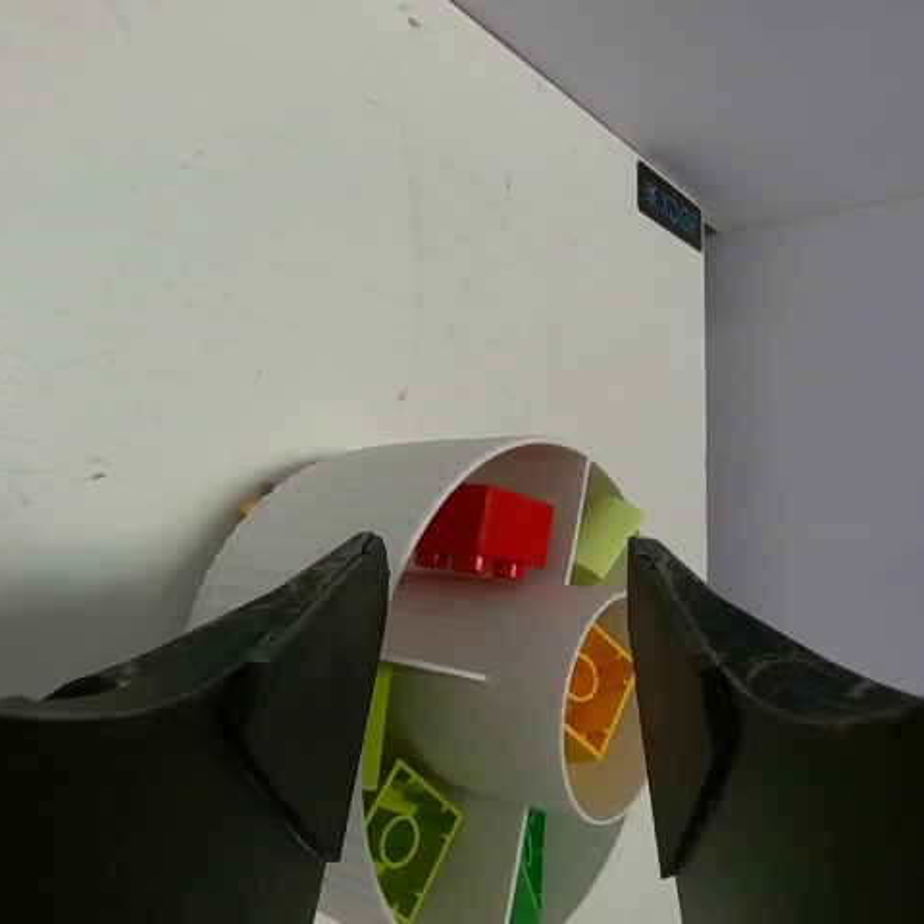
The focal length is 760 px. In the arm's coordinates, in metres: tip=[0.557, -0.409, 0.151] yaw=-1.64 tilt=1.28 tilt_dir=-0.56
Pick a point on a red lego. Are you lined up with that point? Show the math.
Red lego: at (487, 530)
Going straight down, the gripper lands at: (144, 553)
Error right in the image ≈ 0.041 m
Error up in the image ≈ 0.007 m
Image right, in the arm's axes = (cos(yaw), sin(yaw)) = (cos(-1.64), sin(-1.64)) = (-0.069, -0.998)
Image up, in the arm's axes = (-sin(yaw), cos(yaw)) = (0.998, -0.069)
Move = error right · image right + error up · image up = 0.041 · (-0.069, -0.998) + 0.007 · (0.998, -0.069) = (0.004, -0.041) m
Target = tip + move = (0.557, -0.409) + (0.004, -0.041) = (0.561, -0.450) m
Length of the move = √(0.004² + (-0.041)²) = 0.041 m
Lined up (within 0.02 m)? 0.041 ≥ 0.02, so no
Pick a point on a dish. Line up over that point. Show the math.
Dish: at (316, 505)
Going straight down, the gripper lands at: (144, 553)
Error right in the image ≈ 0.017 m
Error up in the image ≈ 0.013 m
Image right, in the arm's axes = (cos(yaw), sin(yaw)) = (cos(-1.64), sin(-1.64)) = (-0.069, -0.998)
Image up, in the arm's axes = (-sin(yaw), cos(yaw)) = (0.998, -0.069)
Move = error right · image right + error up · image up = 0.017 · (-0.069, -0.998) + 0.013 · (0.998, -0.069) = (0.012, -0.018) m
Target = tip + move = (0.557, -0.409) + (0.012, -0.018) = (0.569, -0.427) m
Length of the move = √(0.012² + (-0.018)²) = 0.022 m
Lined up to begin with (within 0.02 m)? 0.022 ≥ 0.02, so no
